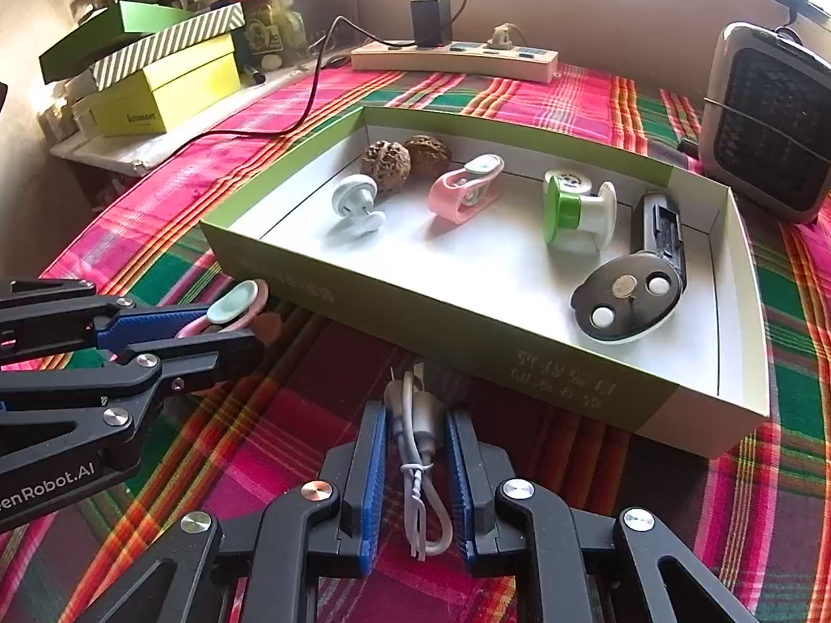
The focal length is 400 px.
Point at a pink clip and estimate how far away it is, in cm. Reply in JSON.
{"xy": [458, 194], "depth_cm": 18.5}
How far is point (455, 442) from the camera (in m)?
0.098
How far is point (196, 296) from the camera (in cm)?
18.8
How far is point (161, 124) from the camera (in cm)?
38.6
